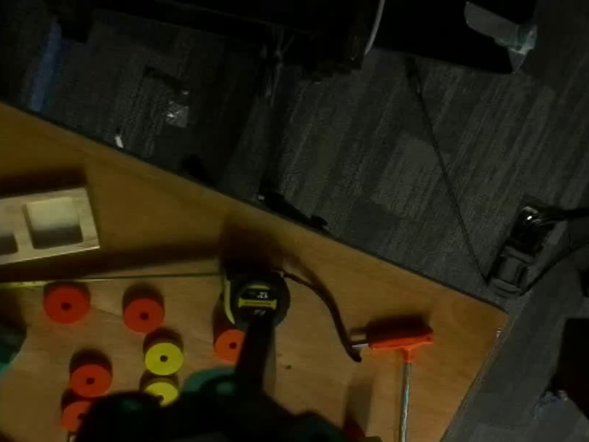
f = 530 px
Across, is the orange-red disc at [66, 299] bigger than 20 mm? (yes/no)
Yes
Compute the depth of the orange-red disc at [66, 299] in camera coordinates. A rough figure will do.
18 in
